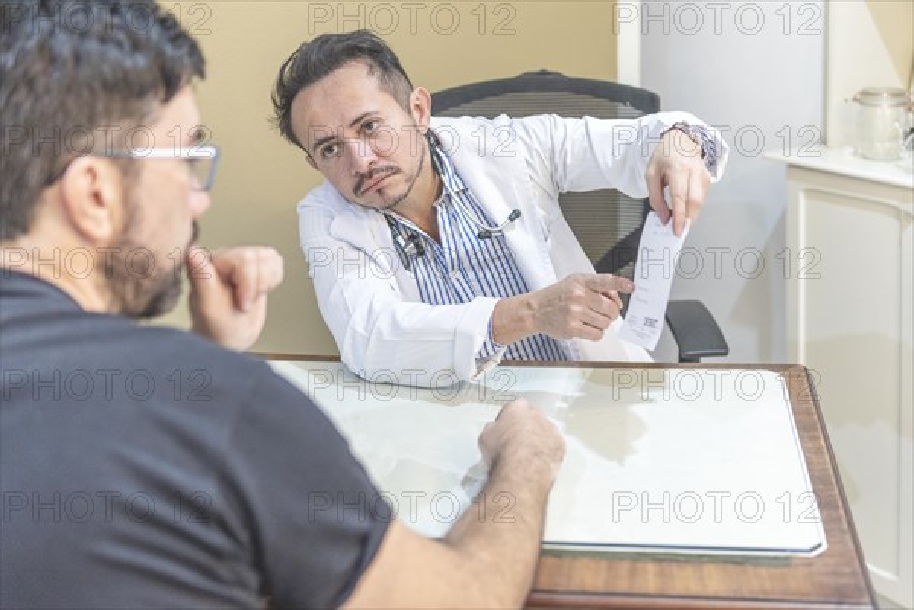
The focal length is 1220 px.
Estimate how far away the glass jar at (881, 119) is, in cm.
260.0
